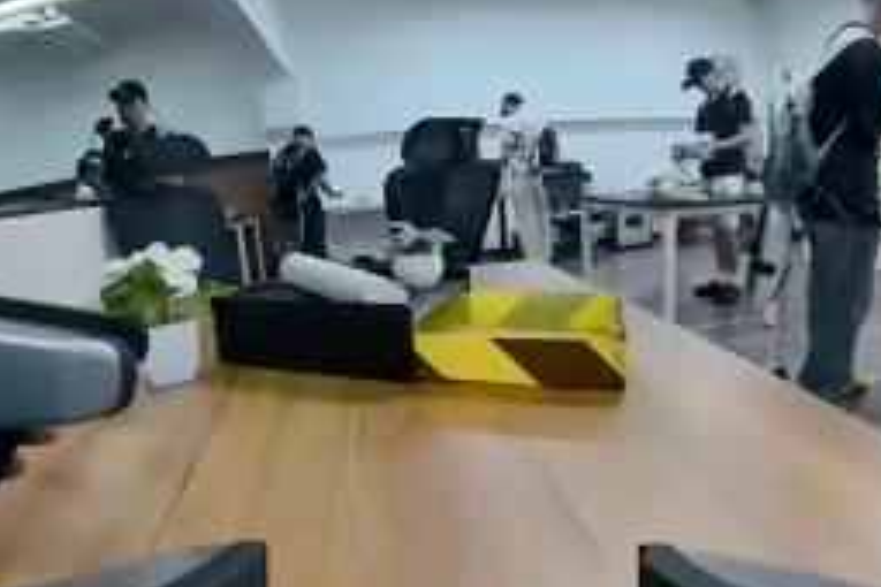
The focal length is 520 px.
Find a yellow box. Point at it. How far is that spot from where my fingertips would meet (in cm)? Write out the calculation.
Where the fingertips would meet: pixel (404, 543), depth ≈ 10.7 cm
Yellow box: pixel (557, 353), depth ≈ 45.8 cm
Forward = object depth − fingertip depth = 45.8 − 10.7 = 35.1 cm
Right of the fingertips ≈ 11.5 cm
Down from the fingertips ≈ -0.3 cm
Total distance = √(forward² + right² + down²) = √(35.1² + 11.5² + (-0.3)²) = 36.9 cm
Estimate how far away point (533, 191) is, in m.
4.501
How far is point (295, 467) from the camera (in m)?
0.361
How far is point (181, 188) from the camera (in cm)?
140.8
